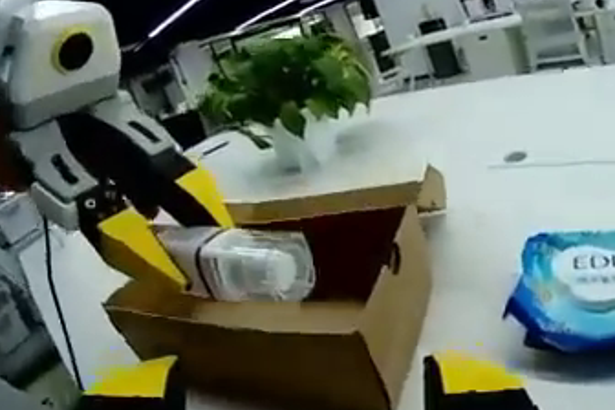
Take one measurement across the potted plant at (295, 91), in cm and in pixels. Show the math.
Actual size ≈ 25.4 cm
Edges: (233, 53), (336, 117)
Apparent size = √((336 - 233)² + (117 - 53)²) = 121 px
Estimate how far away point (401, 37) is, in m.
5.207
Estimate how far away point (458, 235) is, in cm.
41.0
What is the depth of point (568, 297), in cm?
21.6
